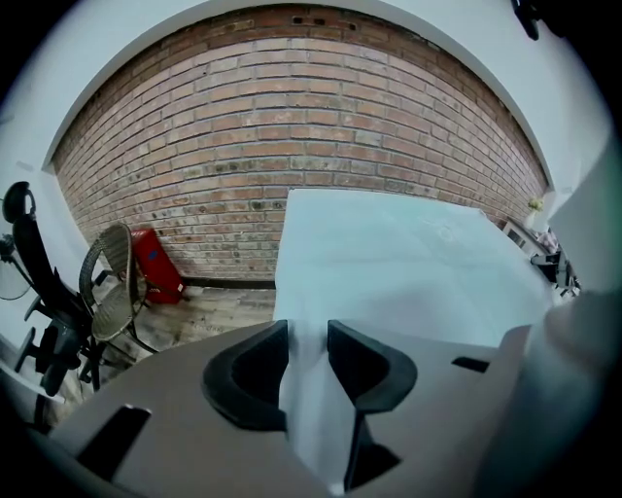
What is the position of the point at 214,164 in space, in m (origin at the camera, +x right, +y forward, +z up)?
(-0.382, 0.494, 0.350)

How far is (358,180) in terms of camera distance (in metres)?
0.579

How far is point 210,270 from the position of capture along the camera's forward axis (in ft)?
2.867

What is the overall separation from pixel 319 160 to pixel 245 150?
29.2 centimetres

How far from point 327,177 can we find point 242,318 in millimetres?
915

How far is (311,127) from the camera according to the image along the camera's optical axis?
17.53 inches

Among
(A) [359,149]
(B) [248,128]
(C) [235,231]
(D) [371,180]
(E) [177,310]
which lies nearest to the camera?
(B) [248,128]

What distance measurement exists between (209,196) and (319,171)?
0.503 m

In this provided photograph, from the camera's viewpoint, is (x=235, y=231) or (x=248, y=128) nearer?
(x=248, y=128)

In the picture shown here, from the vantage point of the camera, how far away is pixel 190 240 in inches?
28.17

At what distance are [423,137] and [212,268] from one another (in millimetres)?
1354

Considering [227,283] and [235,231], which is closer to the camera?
[235,231]

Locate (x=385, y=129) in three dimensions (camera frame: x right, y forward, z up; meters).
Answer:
(0.310, 0.442, 0.475)

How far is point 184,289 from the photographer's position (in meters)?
0.905

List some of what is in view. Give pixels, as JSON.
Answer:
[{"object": "tablecloth", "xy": [409, 272]}]

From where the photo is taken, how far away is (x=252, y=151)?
48.3 centimetres

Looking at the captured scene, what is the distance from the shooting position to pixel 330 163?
1.751 ft

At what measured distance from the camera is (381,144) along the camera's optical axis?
481 millimetres
